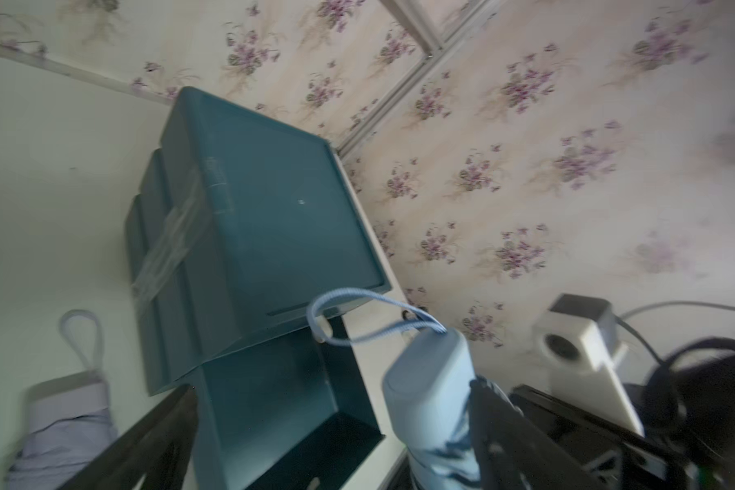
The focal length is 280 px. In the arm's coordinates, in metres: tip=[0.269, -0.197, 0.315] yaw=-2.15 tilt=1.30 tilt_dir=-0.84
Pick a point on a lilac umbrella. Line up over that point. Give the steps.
Lilac umbrella: at (65, 428)
Where the gripper would land: (120, 466)
Offset right in the image ~ -0.056 m
Offset up in the image ~ 0.020 m
Image right, in the arm's axes = (cos(yaw), sin(yaw)) = (cos(-2.15), sin(-2.15)) = (-0.547, -0.837)
Image up, in the arm's axes = (-sin(yaw), cos(yaw)) = (0.837, -0.547)
Move = offset right * image right + offset up * image up = -0.056 * (-0.547, -0.837) + 0.020 * (0.837, -0.547) = (0.047, 0.036) m
Target = tip + move = (0.269, -0.197) + (0.047, 0.036) = (0.316, -0.161) m
Length of the move = sqrt(0.047**2 + 0.036**2) = 0.059 m
Lined up already (within 0.02 m)? 0.059 >= 0.02, so no
